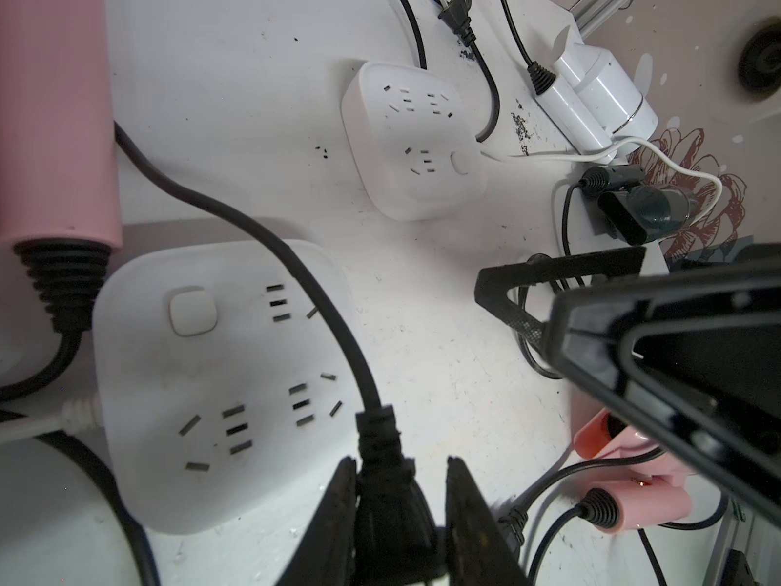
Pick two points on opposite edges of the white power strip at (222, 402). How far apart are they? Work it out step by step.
True size ≈ 9.4 cm
Edges: (158, 252), (263, 497)
Size in pixels = √((263 - 158)² + (497 - 252)²) = 267 px
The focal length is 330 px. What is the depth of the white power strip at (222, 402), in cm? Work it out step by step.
Distance from the camera = focal length × true size / size in pixels = 330 × 9.4 / 267 = 11.6 cm
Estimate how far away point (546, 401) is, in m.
0.275
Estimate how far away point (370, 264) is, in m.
0.210
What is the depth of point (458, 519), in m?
0.073
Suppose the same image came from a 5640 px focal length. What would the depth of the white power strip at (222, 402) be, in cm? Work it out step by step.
Distance from the camera = focal length × true size / size in pixels = 5640 × 9.4 / 267 = 198.6 cm
